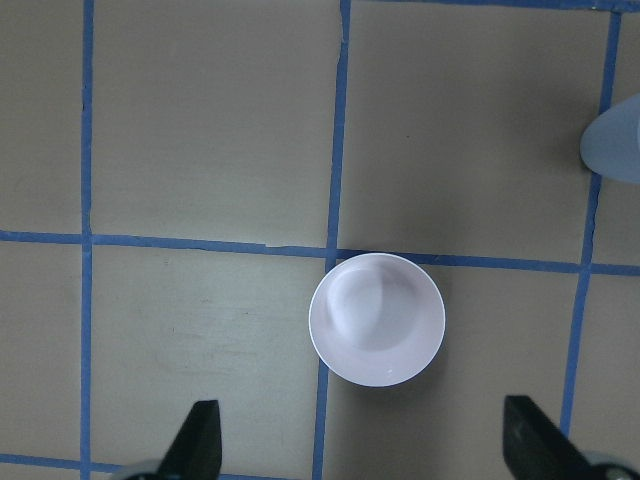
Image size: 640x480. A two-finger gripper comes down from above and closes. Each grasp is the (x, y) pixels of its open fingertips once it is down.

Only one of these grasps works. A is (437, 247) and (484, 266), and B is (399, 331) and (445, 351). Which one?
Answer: B

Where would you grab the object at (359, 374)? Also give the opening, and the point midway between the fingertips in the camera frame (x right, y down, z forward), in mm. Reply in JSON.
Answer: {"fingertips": [[409, 304], [448, 295]], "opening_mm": 38, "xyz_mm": [100, 54, 434]}

